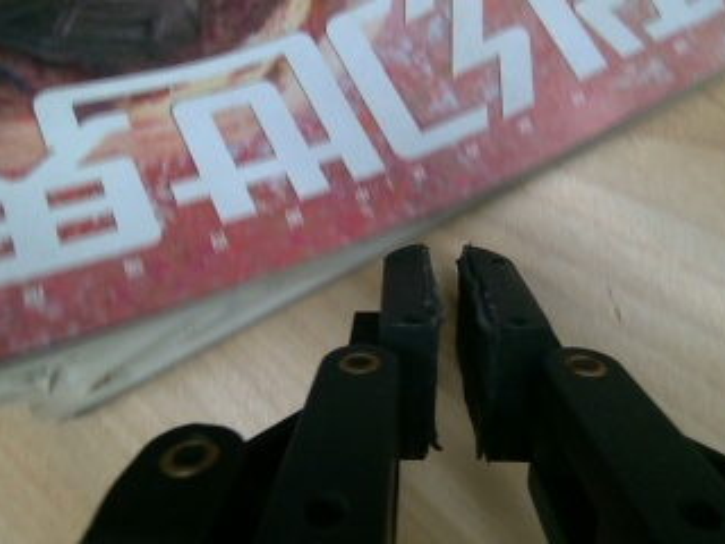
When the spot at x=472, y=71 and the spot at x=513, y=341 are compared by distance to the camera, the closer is the spot at x=513, y=341.
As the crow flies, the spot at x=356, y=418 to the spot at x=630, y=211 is 8.4 centimetres.
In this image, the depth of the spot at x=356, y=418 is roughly 6.1 centimetres.
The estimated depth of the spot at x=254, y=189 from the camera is 11.8 centimetres.
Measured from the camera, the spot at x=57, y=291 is 12.0 centimetres away.
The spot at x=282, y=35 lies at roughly 12.3 centimetres from the camera.
